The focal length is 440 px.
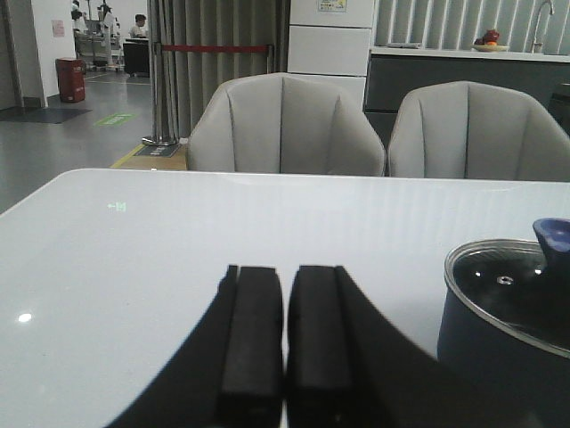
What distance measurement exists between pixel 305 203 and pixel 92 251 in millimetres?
334

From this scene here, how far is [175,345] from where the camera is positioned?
0.394m

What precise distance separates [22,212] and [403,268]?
21.47 inches

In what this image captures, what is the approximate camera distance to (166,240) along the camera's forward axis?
587mm

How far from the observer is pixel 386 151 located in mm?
1100

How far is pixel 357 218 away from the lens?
68.6cm

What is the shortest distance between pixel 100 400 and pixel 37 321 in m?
0.134

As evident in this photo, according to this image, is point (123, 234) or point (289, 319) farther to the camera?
point (123, 234)

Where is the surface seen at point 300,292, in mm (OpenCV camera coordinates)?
(3, 22, 99)

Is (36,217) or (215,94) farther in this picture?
(215,94)

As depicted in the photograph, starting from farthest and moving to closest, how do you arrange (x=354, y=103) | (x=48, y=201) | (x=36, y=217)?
(x=354, y=103)
(x=48, y=201)
(x=36, y=217)

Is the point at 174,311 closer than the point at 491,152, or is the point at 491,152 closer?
the point at 174,311

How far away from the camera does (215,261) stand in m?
0.539

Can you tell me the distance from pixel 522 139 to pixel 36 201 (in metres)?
1.112

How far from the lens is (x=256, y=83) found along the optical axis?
1.147 meters

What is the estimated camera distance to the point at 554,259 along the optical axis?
12.49 inches

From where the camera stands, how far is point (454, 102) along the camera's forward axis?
118.4 cm

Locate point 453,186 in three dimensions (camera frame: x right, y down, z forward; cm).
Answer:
(32.6, -1.4, 85.1)

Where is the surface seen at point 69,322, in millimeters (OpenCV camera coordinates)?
(-207, 122, 420)

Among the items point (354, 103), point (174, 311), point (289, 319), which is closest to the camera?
point (289, 319)

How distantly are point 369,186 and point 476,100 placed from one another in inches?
22.01

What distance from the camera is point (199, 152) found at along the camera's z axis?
104.0cm

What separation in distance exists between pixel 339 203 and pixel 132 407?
68.7 cm
